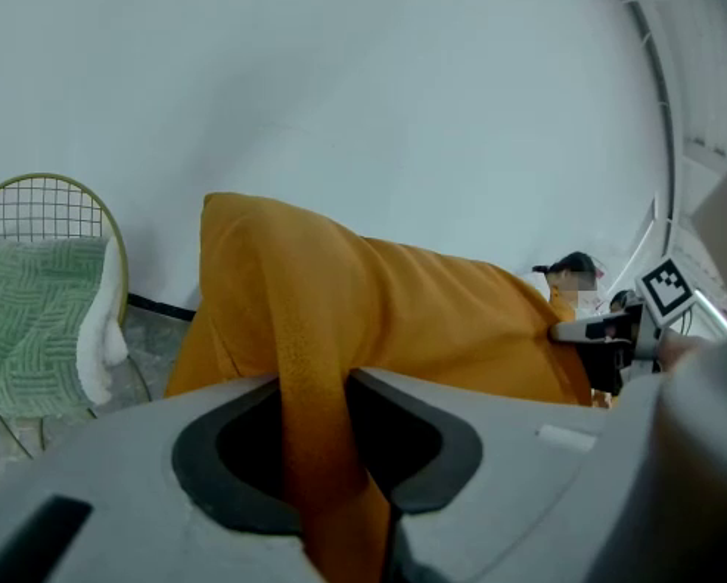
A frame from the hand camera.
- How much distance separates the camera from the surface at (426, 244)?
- The distance between the lens and the surface at (426, 244) is 34.9 inches.
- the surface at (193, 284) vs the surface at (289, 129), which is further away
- Checking the surface at (193, 284) against the surface at (289, 129), the farther from the camera turns out to be the surface at (193, 284).
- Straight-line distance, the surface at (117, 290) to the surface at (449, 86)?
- Measured in 3D, the distance from the surface at (117, 290) to the surface at (449, 86) is 41.0 inches.
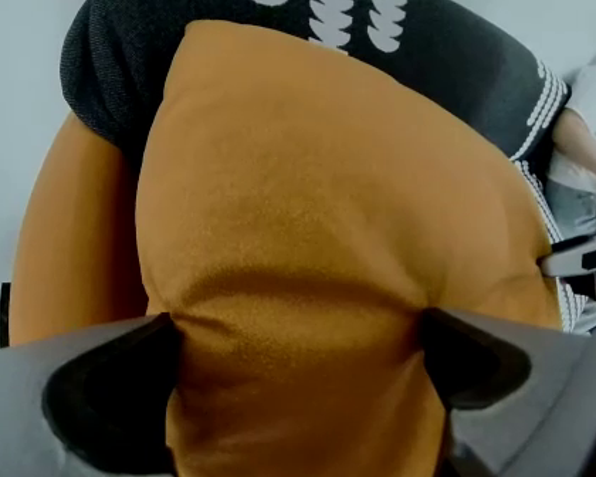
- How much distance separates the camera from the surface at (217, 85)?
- The distance between the lens and the surface at (217, 85) is 3.9 inches.
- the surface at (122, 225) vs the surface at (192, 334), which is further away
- Checking the surface at (122, 225) against the surface at (192, 334), the farther from the camera turns out to be the surface at (122, 225).
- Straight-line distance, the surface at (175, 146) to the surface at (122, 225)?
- Measured in 3D, the distance from the surface at (175, 146) to the surface at (122, 225) is 4.3 inches.
